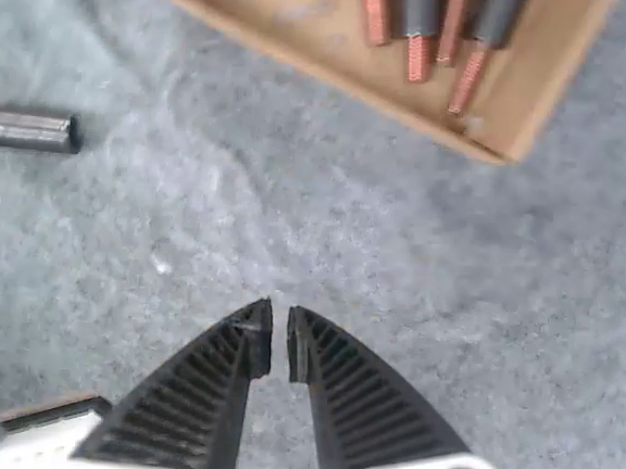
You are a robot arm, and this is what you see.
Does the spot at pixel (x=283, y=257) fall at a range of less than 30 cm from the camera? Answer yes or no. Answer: Yes
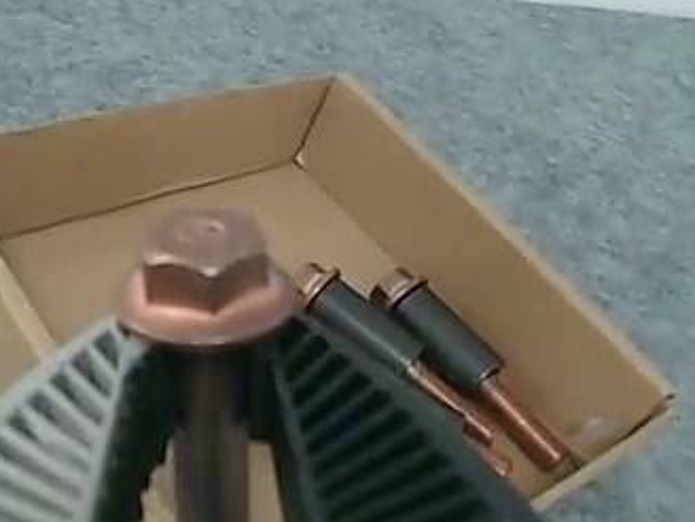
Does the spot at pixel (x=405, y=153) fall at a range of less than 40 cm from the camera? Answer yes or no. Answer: Yes
